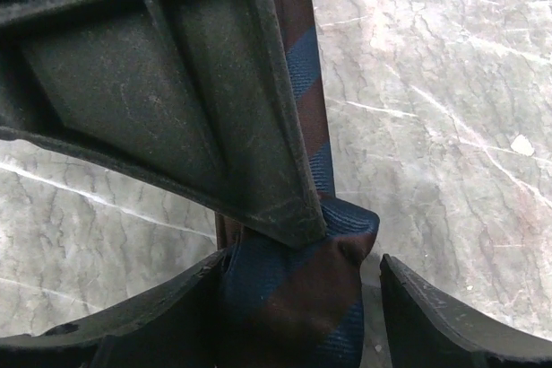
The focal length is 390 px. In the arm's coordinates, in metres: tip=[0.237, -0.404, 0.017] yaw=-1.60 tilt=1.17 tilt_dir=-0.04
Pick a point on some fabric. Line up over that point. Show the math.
Fabric: at (291, 309)
Going straight down, the gripper lands at: (305, 266)
Error right in the picture ≈ -0.002 m
Error up in the picture ≈ -0.018 m
Picture right, in the arm's axes = (cos(yaw), sin(yaw)) = (cos(-1.60), sin(-1.60)) = (-0.029, -1.000)
Picture up, in the arm's axes = (-sin(yaw), cos(yaw)) = (1.000, -0.029)
Move = error right × picture right + error up × picture up = -0.002 × (-0.029, -1.000) + (-0.018) × (1.000, -0.029) = (-0.018, 0.003) m
Goal = tip + move = (0.237, -0.404) + (-0.018, 0.003) = (0.219, -0.401) m
Length of the move = √((-0.018)² + 0.003²) = 0.018 m
Lined up to begin with (within 0.02 m)? 0.018 < 0.02, so yes
